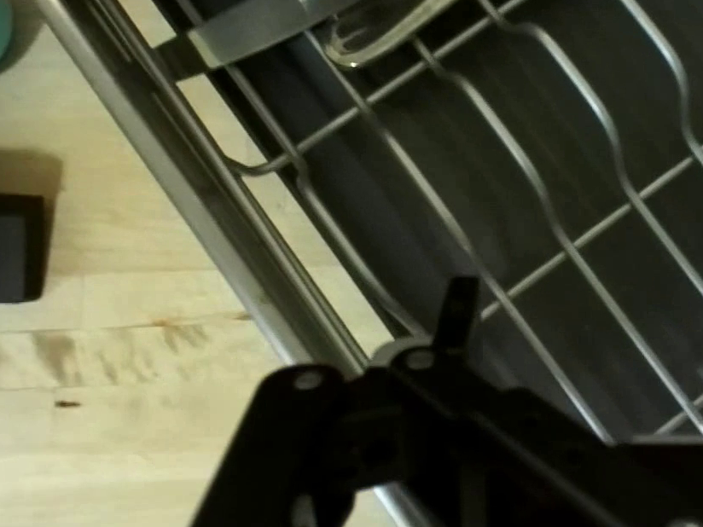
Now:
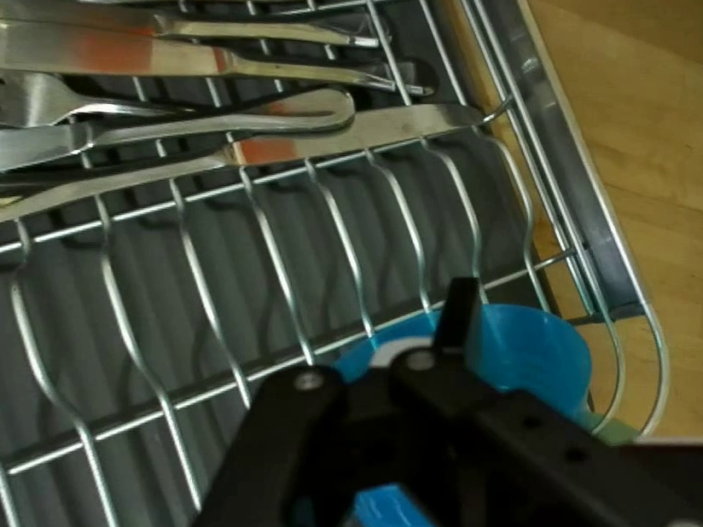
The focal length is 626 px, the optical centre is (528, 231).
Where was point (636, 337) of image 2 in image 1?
out of view
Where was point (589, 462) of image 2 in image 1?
on the gripper
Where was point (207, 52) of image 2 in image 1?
out of view
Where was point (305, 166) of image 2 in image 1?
out of view
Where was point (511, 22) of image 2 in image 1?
out of view
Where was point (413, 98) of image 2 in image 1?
out of view
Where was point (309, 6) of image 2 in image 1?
out of view
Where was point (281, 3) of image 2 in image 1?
out of view
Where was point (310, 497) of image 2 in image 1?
on the gripper
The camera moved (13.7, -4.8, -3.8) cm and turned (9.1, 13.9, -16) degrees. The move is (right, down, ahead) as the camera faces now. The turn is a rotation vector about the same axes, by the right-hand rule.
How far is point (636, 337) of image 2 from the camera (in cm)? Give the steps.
Same point in image 1: out of view, so can't triangulate
Estimated depth ≈ 41.5 cm
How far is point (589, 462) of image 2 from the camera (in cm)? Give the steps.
Same point in image 1: it moves with the camera, so can't triangulate
Estimated depth ≈ 8.2 cm
